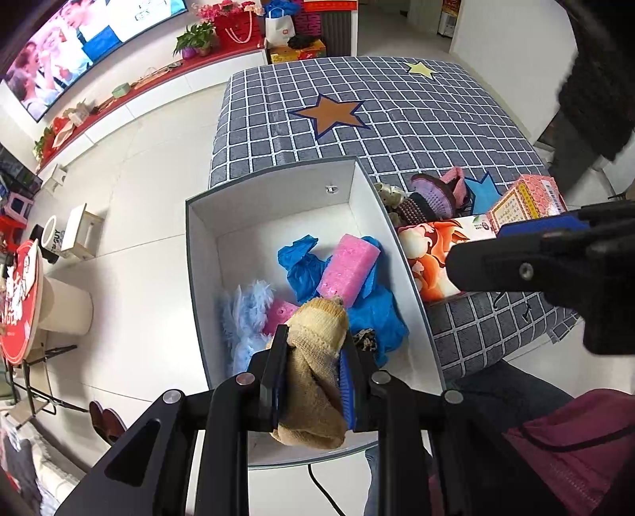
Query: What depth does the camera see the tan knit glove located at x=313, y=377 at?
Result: About 93 millimeters
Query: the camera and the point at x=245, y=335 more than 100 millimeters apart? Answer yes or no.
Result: Yes
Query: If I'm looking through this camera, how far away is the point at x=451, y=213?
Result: About 262 millimeters
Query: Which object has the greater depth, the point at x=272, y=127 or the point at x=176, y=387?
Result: The point at x=176, y=387
